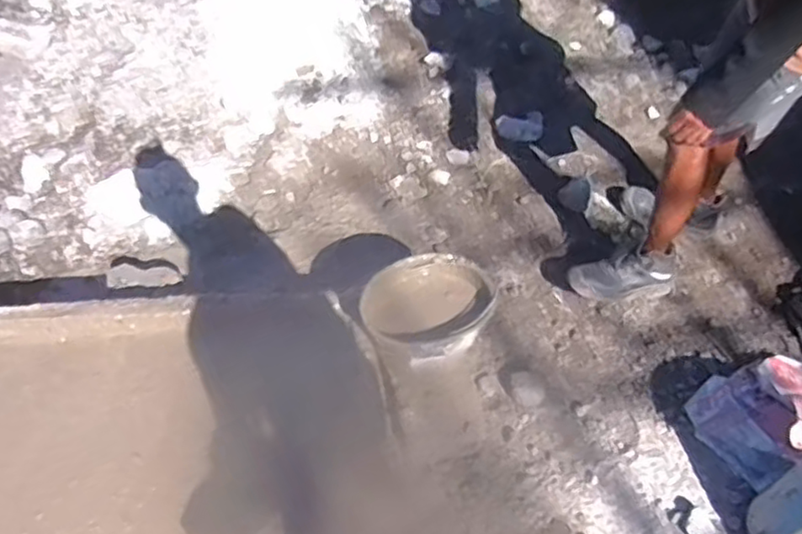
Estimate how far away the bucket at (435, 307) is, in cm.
153.2
